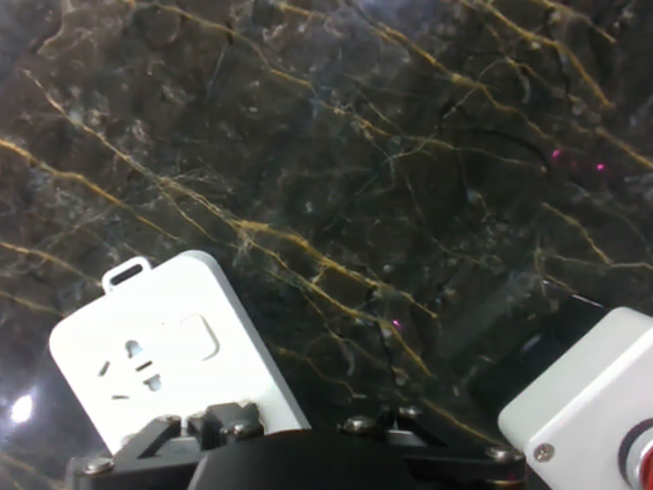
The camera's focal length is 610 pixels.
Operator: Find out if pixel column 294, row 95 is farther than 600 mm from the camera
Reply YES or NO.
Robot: NO
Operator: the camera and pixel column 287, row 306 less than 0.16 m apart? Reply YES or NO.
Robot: NO
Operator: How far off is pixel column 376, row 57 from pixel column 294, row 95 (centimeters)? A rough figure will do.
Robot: Roughly 4 cm
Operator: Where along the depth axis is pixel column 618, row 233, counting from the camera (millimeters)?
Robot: Roughly 285 mm
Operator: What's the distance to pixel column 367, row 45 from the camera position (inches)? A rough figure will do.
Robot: Roughly 11 in
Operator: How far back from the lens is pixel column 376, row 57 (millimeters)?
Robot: Roughly 272 mm
